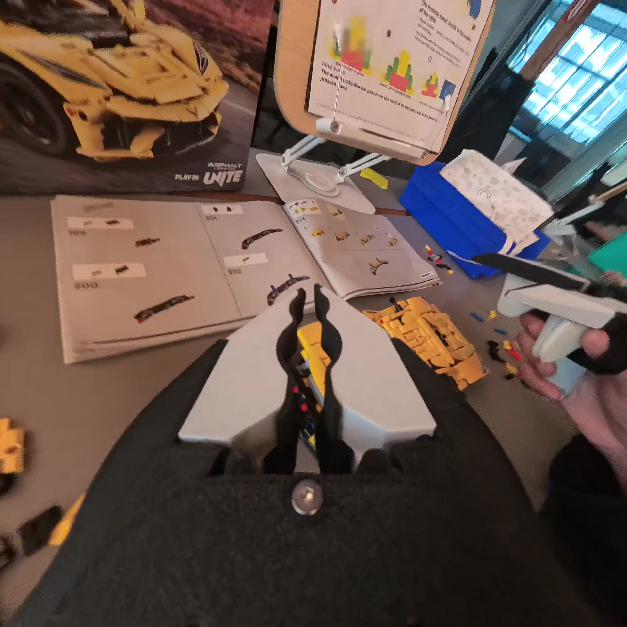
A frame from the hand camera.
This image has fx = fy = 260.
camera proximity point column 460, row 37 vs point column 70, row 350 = point column 70, row 350
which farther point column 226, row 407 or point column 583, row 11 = point column 583, row 11
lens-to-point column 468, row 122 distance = 1186 millimetres
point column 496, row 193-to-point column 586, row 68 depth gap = 3657 millimetres
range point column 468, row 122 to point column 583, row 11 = 3431 millimetres
